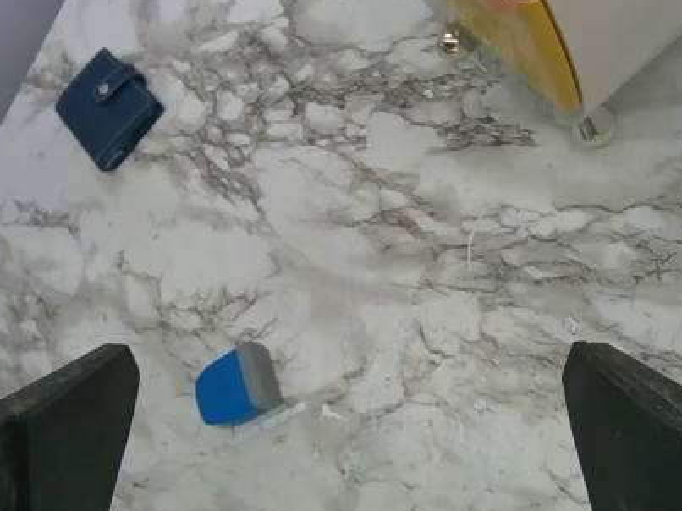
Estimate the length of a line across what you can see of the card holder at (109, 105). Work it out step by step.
Real size: about 8.0 cm
Edge pixels: (77, 139), (142, 75)
Size in pixels = sqrt((142 - 77)^2 + (139 - 75)^2) = 91 px
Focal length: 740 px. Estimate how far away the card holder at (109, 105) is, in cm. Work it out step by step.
Depth = focal length * real size / size in pixels = 740 * 8.0 / 91 = 65.1 cm
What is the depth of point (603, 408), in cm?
12.9
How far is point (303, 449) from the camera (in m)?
0.455
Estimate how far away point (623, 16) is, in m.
0.301
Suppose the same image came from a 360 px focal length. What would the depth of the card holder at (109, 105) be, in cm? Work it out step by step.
Depth = focal length * real size / size in pixels = 360 * 8.0 / 91 = 31.6 cm
